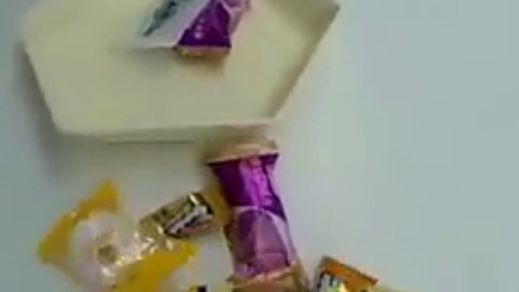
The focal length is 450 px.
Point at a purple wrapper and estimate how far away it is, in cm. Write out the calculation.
Location: (256, 232)
Edges: (230, 220), (285, 209)
Size in pixels = √((285 - 230)² + (220 - 209)²) = 56 px
Real size ≈ 2.7 cm
Distance = focal length × real size / size in pixels = 450 × 2.7 / 56 = 21.7 cm
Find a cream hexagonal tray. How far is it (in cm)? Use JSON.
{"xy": [112, 91], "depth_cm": 27.4}
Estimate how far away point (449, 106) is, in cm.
29.4
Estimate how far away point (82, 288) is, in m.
0.189
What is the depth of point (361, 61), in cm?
31.9
